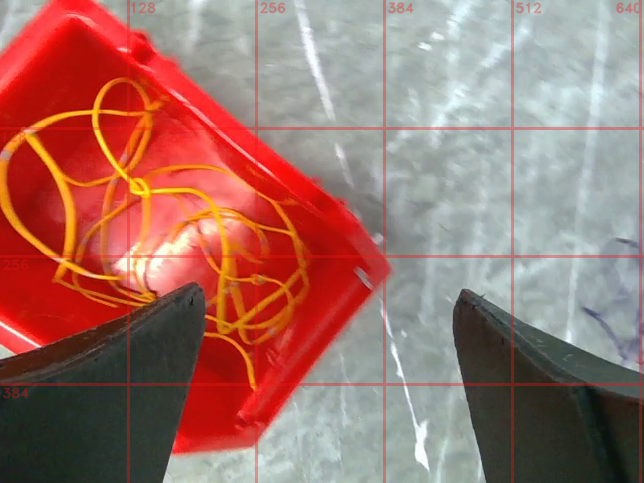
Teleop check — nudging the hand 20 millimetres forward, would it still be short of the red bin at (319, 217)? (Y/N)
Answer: Y.
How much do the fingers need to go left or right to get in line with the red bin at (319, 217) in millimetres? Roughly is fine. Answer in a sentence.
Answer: The lateral move that lines the hand up with the red bin at (319, 217) is 6 millimetres to the left.
